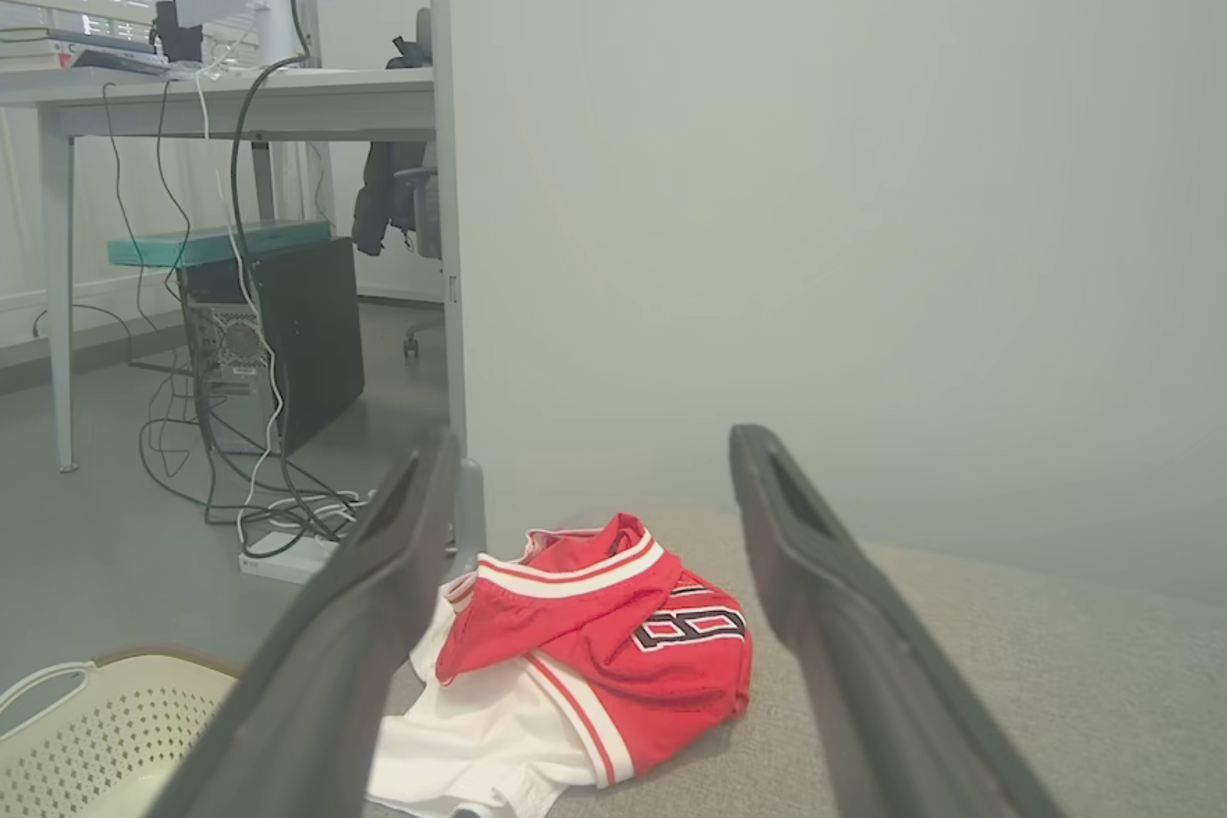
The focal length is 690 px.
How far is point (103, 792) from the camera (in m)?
0.703
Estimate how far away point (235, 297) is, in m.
1.477
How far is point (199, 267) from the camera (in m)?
1.471
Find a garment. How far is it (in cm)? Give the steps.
Location: (583, 633)
Endpoints: (478, 561), (602, 787)
Span in pixels = sqrt((602 - 478)^2 + (787 - 561)^2) = 258 px
Physical span ≈ 12.8 cm
Distance = focal length * physical span / span in pixels = 690 * 12.8 / 258 = 34.2 cm
